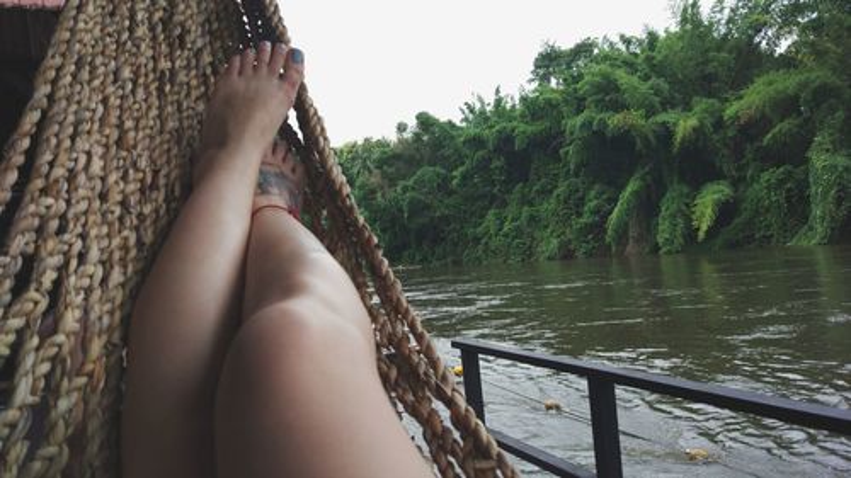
> camera to the spot at (160, 114) distance pls
[a] 1.8 m
[b] 2.5 m
b
> camera to the railing post at (474, 383) distance pls
[a] 2.2 m
[b] 3.4 m
b
> camera to the spot at (147, 339) distance pls
[a] 1.9 m
[b] 3.8 m
a
> camera to the spot at (281, 354) distance pls
[a] 0.4 m
[b] 3.2 m
[c] 1.6 m
[d] 0.8 m
c
> camera to the spot at (220, 320) distance pls
[a] 1.9 m
[b] 2.8 m
[c] 6.0 m
[d] 4.1 m
a
